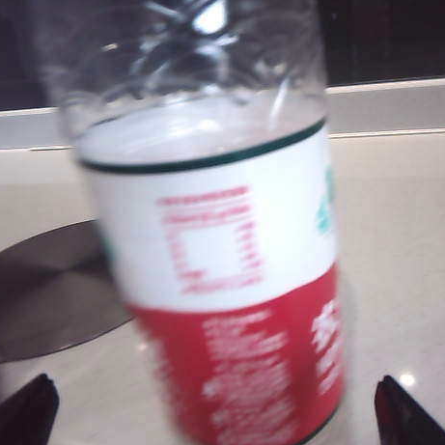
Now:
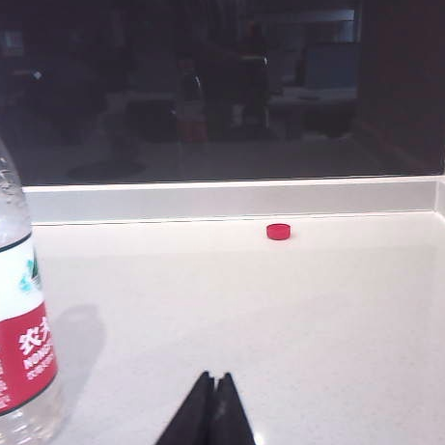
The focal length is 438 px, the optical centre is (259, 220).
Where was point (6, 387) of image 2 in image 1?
[288, 412]
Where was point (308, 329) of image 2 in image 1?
out of view
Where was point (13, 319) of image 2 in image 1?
[305, 289]
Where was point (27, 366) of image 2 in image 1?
[320, 372]
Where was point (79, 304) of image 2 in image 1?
hidden
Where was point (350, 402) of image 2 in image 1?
out of view
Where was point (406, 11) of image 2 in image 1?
out of view
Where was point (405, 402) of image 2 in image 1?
out of view
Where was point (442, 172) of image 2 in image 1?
out of view
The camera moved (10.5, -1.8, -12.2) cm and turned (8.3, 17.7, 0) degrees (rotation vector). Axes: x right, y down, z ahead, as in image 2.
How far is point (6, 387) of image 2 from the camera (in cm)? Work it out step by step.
Match in image 1: (288, 412)
Lens distortion: small
Corrected for the turn = (288, 412) rotated by (-8.3, -17.7, 0) degrees = (147, 501)
Parallax in x = 147 − 6 = 141 px
Pixels from centre = 147 − 259 = -112 px
Depth = (focal length × move right − pixels from centre × move ahead) / parallax = (438 × 10.5 − (-112) × (-12.2)) / 141 = (4599 − 1366.4) / 141 = 3232.6 / 141 = 22.9 cm
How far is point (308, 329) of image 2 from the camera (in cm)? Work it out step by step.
Match in image 1: out of view, so can't triangulate
Depth ≈ 37.3 cm
